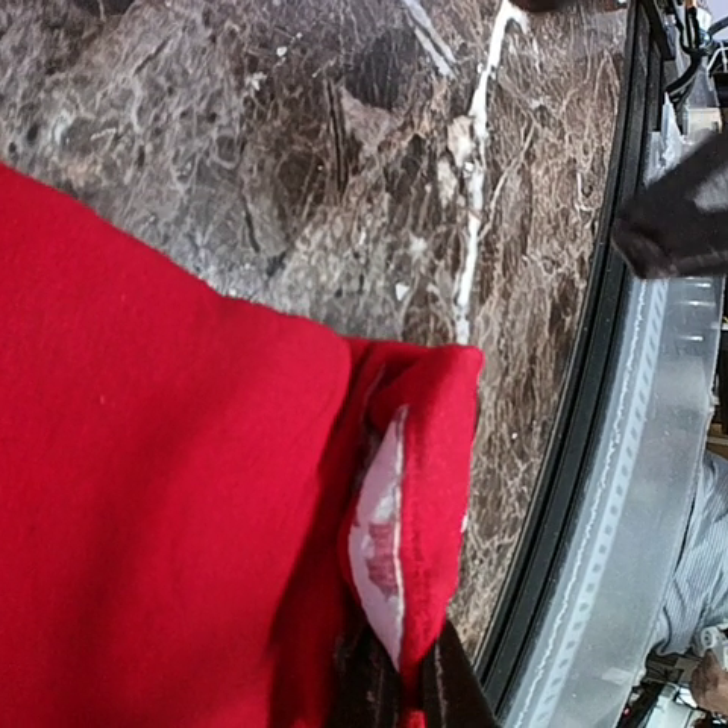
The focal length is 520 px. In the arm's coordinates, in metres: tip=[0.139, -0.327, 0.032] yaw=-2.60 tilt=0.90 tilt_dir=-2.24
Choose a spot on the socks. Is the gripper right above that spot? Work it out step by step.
Socks: pixel (122, 455)
Where the gripper would land: (359, 613)
Gap right in the image ≈ -0.043 m
Gap up in the image ≈ 0.045 m
Image right, in the arm's axes = (cos(yaw), sin(yaw)) = (cos(-2.60), sin(-2.60)) = (-0.857, -0.516)
Image up, in the arm's axes = (-sin(yaw), cos(yaw)) = (0.516, -0.857)
Move = gap right × image right + gap up × image up = -0.043 × (-0.857, -0.516) + 0.045 × (0.516, -0.857) = (0.060, -0.016) m
New position = tip + move = (0.139, -0.327) + (0.060, -0.016) = (0.199, -0.343) m
Distance to move = √(0.060² + (-0.016)²) = 0.062 m
Lined up (within 0.02 m)? 0.062 ≥ 0.02, so no
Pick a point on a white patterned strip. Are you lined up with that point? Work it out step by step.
White patterned strip: pixel (375, 554)
Where the gripper would land: (359, 613)
Gap right in the image ≈ -0.009 m (as if seen from straight overhead; perspective puts the point's pixel right of the landing spot)
Gap up in the image ≈ 0.023 m
Image right, in the arm's axes = (cos(yaw), sin(yaw)) = (cos(-2.60), sin(-2.60)) = (-0.857, -0.516)
Image up, in the arm's axes = (-sin(yaw), cos(yaw)) = (0.516, -0.857)
Move = gap right × image right + gap up × image up = -0.009 × (-0.857, -0.516) + 0.023 × (0.516, -0.857) = (0.020, -0.015) m
New position = tip + move = (0.139, -0.327) + (0.020, -0.015) = (0.159, -0.342) m
Distance to move = √(0.020² + (-0.015)²) = 0.025 m
Lined up (within 0.02 m)? 0.025 ≥ 0.02, so no
